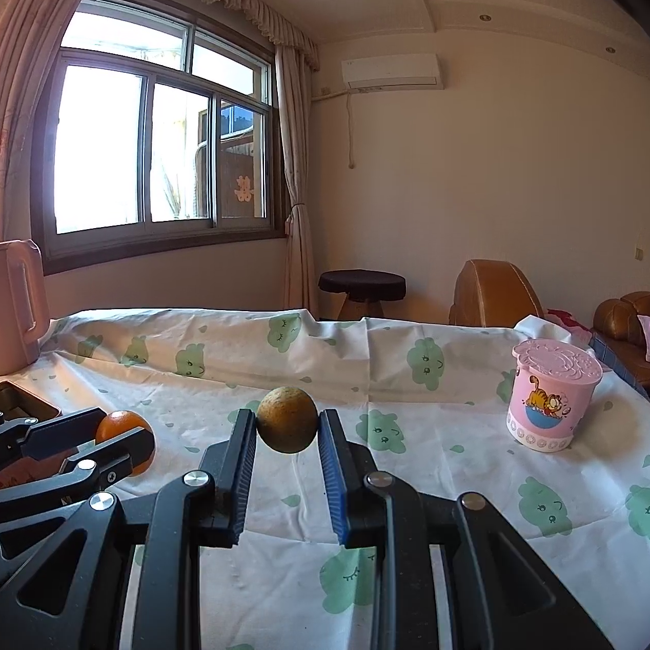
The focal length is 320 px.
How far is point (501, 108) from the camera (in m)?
1.433
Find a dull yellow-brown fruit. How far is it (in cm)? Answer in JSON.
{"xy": [287, 420], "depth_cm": 11.4}
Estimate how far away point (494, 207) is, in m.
1.757
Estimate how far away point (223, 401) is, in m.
0.332
